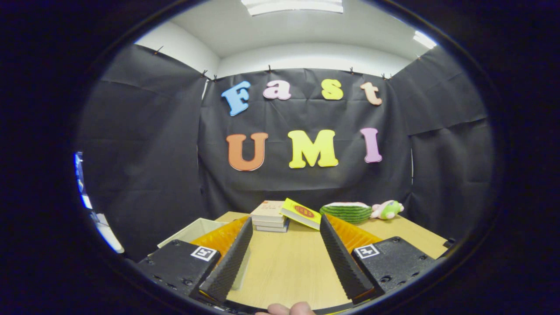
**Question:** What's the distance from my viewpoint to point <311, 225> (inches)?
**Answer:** It's 25.2 inches away.

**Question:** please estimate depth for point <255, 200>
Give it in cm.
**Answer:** 100.8 centimetres or so.

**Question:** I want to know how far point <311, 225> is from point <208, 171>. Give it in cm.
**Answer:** It's about 93.3 centimetres.

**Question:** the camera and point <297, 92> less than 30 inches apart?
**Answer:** no

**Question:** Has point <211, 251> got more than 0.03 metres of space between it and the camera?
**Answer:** yes

